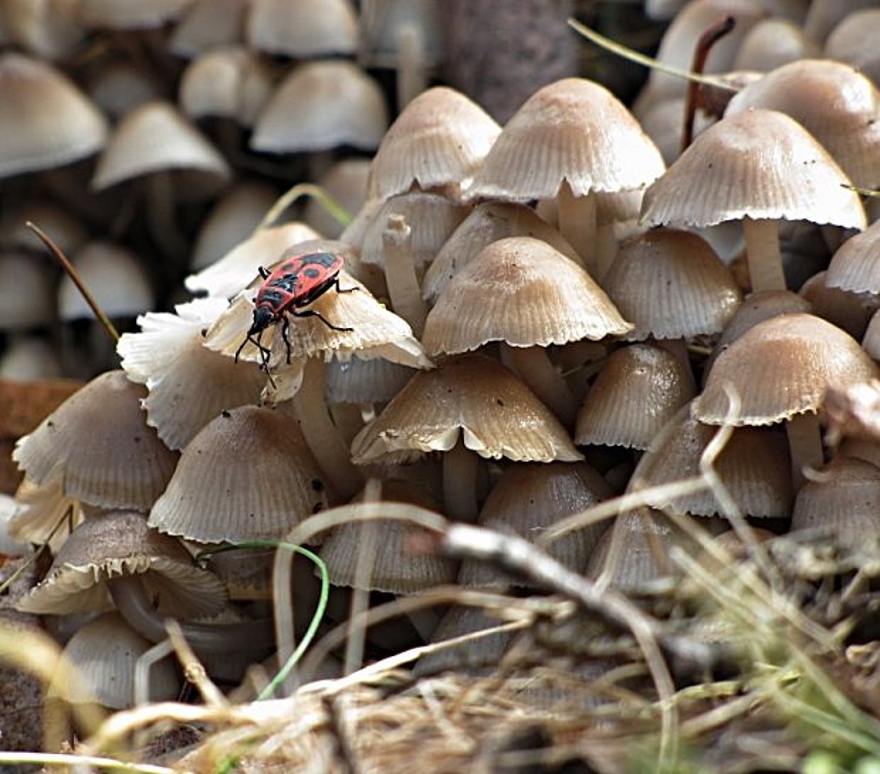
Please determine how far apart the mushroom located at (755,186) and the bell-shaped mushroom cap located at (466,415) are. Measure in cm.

3.0cm.

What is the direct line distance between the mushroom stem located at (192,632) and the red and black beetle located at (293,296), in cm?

3.7cm.

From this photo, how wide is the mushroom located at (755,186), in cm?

1.7cm.

